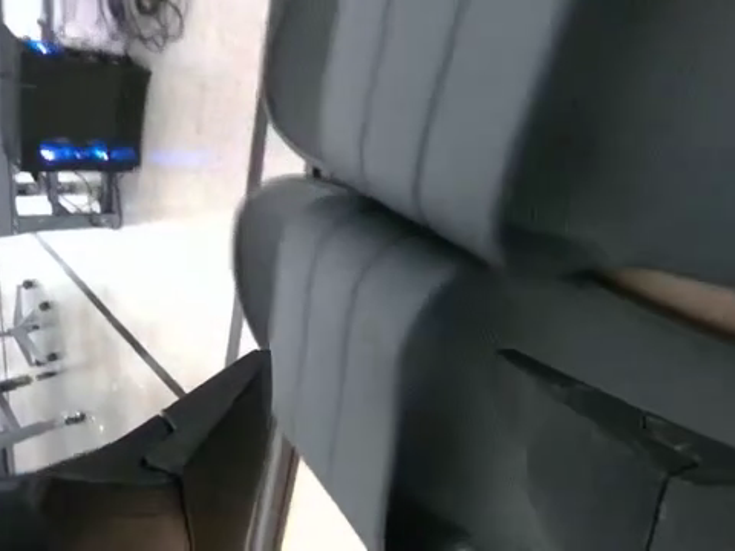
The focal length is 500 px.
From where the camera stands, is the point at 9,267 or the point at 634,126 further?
the point at 9,267

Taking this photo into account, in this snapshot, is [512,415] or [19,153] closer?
[512,415]

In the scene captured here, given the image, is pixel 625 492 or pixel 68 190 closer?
pixel 625 492

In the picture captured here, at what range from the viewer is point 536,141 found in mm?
109

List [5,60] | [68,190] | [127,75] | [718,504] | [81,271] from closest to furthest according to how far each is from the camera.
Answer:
[718,504] < [5,60] < [127,75] < [68,190] < [81,271]

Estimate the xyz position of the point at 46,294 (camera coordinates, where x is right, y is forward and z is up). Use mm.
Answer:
(-2236, 3289, -133)

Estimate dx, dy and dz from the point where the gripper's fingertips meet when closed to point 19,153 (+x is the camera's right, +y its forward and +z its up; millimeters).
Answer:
(-1352, 1713, 493)

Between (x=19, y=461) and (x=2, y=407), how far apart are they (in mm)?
1162

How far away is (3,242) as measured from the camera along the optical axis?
12.379 feet

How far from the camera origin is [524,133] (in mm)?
107

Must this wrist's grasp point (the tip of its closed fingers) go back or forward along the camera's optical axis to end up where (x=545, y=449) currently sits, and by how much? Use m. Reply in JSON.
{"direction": "back", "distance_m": 0.024}

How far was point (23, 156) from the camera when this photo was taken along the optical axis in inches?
72.32

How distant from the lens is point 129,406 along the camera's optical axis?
2631 millimetres

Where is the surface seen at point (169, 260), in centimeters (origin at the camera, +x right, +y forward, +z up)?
(-87.3, 212.2, 6.4)

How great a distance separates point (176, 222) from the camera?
2.030 meters

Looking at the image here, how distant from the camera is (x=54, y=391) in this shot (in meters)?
3.455

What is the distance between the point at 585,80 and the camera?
105 mm

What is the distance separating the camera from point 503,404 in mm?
101

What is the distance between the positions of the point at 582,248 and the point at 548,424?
0.047 m

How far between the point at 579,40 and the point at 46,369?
13.449 ft

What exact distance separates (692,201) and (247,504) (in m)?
0.102

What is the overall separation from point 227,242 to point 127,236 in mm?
844

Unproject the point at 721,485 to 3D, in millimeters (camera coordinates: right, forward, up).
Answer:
(38, 56, -23)

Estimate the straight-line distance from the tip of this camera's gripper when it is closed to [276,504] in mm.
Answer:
259

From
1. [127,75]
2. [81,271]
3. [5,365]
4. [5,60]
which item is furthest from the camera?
[5,365]

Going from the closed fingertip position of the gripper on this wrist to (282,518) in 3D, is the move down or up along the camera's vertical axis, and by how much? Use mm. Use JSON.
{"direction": "down", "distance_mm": 142}

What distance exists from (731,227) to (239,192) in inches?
68.27
